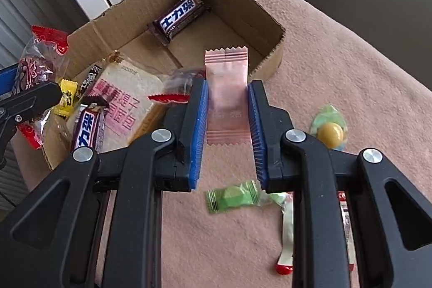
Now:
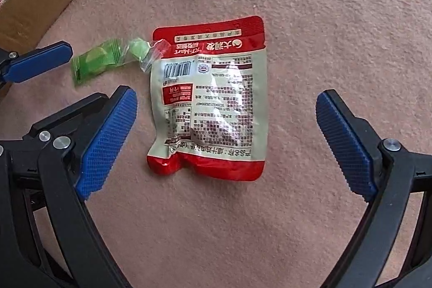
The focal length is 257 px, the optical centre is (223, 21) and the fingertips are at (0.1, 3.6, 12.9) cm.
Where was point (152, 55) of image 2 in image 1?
[286, 201]
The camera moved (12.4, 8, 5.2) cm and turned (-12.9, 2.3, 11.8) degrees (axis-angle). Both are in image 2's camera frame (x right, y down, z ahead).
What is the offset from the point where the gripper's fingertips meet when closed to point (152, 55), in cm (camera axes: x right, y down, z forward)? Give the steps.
Match in image 1: (286, 201)
Lens distortion: too large to triangulate
Depth by eye ~ 16.0 cm
Right of the camera = (x - centre x) * depth / focal length = (152 - 223) * 16.0 / 257 = -4.4 cm
Down from the camera = (y - centre y) * depth / focal length = (55 - 21) * 16.0 / 257 = 2.1 cm
From the fingertips = (right, down, depth) - fingertips = (-4.4, 2.1, 16.0) - (0.1, 3.6, 12.9) = (-4.5, -1.5, 3.1) cm
Would the fingertips close on that exact spot? no
